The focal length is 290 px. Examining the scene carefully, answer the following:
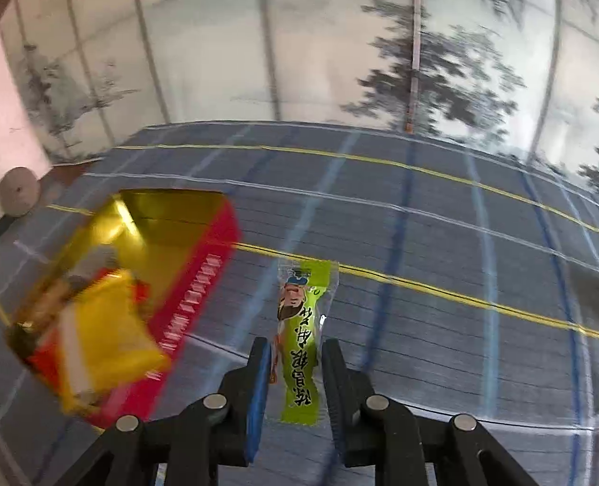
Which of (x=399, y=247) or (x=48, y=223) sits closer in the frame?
(x=399, y=247)

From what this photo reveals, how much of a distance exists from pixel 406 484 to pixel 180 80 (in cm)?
127.3

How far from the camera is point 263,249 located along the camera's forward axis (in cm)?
28.5

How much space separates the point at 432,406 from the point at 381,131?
0.456 metres

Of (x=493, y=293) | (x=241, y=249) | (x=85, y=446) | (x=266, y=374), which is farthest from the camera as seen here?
(x=241, y=249)

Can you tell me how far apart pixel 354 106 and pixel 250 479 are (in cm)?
100.3

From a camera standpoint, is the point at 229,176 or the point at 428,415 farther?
the point at 229,176

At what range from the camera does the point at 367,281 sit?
0.247m

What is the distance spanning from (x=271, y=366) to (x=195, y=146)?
48.7cm

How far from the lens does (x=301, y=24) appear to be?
2.463 feet

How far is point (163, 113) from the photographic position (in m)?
1.089

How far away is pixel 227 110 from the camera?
105.1cm

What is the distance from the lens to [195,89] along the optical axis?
997 millimetres

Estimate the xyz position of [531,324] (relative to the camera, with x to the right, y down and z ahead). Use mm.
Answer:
(213, 68, 196)

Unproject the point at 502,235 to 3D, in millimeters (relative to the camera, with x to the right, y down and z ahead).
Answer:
(237, -14, 281)

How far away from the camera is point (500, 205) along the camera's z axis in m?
0.323

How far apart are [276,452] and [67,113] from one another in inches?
76.22

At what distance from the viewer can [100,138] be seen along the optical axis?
4.246 ft

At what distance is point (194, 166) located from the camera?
436 mm

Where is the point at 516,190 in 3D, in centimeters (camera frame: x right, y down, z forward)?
(33.0, -8.8, 35.0)

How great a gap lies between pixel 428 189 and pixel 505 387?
10.17 inches

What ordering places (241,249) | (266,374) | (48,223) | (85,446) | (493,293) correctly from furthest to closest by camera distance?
(48,223)
(241,249)
(493,293)
(85,446)
(266,374)

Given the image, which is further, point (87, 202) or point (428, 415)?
point (87, 202)
